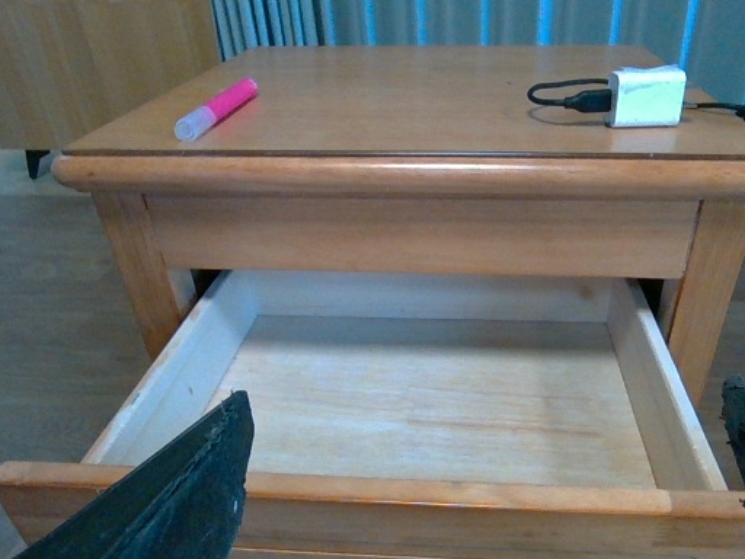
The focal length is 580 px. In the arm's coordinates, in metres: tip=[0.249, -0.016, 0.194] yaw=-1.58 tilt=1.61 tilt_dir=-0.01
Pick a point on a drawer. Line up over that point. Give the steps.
Drawer: at (405, 402)
Spot straight below the gripper: below the picture
Error right in the picture ≈ -0.040 m
Error up in the picture ≈ 0.276 m
Picture right, in the arm's axes = (cos(yaw), sin(yaw)) = (cos(-1.58), sin(-1.58)) = (-0.009, -1.000)
Picture up, in the arm's axes = (-sin(yaw), cos(yaw)) = (1.000, -0.009)
Move = error right × picture right + error up × picture up = -0.040 × (-0.009, -1.000) + 0.276 × (1.000, -0.009) = (0.276, 0.038) m
Goal = tip + move = (0.249, -0.016) + (0.276, 0.038) = (0.525, 0.022) m
Length of the move = √(0.276² + 0.038²) = 0.279 m
Lined up before the move (within 0.02 m)? 0.279 ≥ 0.02, so no
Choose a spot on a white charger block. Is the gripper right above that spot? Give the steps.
White charger block: at (646, 95)
Spot straight below the gripper: below the picture
Error right in the picture ≈ 0.132 m
Error up in the picture ≈ 0.320 m
Picture right, in the arm's axes = (cos(yaw), sin(yaw)) = (cos(-1.58), sin(-1.58)) = (-0.009, -1.000)
Picture up, in the arm's axes = (-sin(yaw), cos(yaw)) = (1.000, -0.009)
Move = error right × picture right + error up × picture up = 0.132 × (-0.009, -1.000) + 0.320 × (1.000, -0.009) = (0.319, -0.135) m
Goal = tip + move = (0.249, -0.016) + (0.319, -0.135) = (0.568, -0.151) m
Length of the move = √(0.319² + (-0.135)²) = 0.346 m
Lined up (within 0.02 m)? 0.346 ≥ 0.02, so no
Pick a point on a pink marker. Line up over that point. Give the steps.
Pink marker: at (216, 111)
Spot straight below the gripper: below the picture
Error right in the picture ≈ -0.171 m
Error up in the picture ≈ 0.352 m
Picture right, in the arm's axes = (cos(yaw), sin(yaw)) = (cos(-1.58), sin(-1.58)) = (-0.009, -1.000)
Picture up, in the arm's axes = (-sin(yaw), cos(yaw)) = (1.000, -0.009)
Move = error right × picture right + error up × picture up = -0.171 × (-0.009, -1.000) + 0.352 × (1.000, -0.009) = (0.354, 0.168) m
Goal = tip + move = (0.249, -0.016) + (0.354, 0.168) = (0.603, 0.152) m
Length of the move = √(0.354² + 0.168²) = 0.392 m
Lined up before the move (within 0.02 m)? 0.392 ≥ 0.02, so no
